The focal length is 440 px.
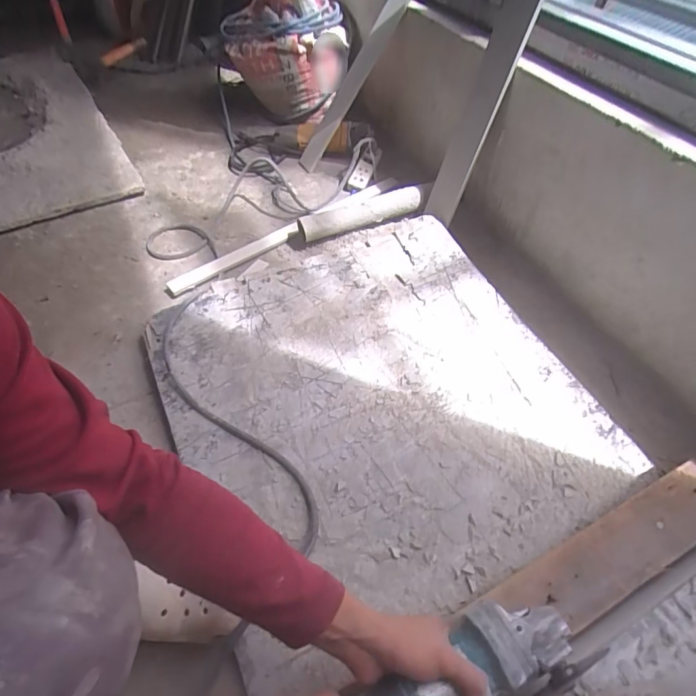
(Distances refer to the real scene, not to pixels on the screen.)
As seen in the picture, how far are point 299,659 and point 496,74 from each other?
90.9 centimetres

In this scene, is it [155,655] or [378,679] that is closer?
[378,679]

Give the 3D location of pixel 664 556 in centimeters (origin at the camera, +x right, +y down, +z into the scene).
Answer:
(36.7, 24.2, 51.6)

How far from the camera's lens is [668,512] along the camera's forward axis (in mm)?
546

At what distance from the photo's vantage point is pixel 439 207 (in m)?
0.887

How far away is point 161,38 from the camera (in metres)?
1.207

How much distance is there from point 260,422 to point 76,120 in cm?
93.4

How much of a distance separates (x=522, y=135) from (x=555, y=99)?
7.9 cm

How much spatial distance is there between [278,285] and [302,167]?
1.352ft

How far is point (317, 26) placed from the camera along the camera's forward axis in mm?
796

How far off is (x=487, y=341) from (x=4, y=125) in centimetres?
117.7

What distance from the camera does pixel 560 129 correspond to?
2.339 feet

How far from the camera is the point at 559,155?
0.725 meters

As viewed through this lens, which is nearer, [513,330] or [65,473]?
[65,473]

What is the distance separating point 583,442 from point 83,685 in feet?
2.122

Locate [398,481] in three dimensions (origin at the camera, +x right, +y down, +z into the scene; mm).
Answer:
(70, 186, 620)

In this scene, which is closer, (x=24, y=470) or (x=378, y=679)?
(x=24, y=470)

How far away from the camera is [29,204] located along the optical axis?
0.896m

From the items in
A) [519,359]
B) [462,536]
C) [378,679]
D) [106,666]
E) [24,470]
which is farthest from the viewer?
[519,359]

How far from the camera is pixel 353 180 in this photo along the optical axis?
1004mm

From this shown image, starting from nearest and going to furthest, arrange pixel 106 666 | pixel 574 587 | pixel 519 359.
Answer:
1. pixel 106 666
2. pixel 574 587
3. pixel 519 359

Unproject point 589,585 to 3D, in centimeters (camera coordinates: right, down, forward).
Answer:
(27.1, 26.6, 50.0)

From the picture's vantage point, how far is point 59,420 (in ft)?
0.874
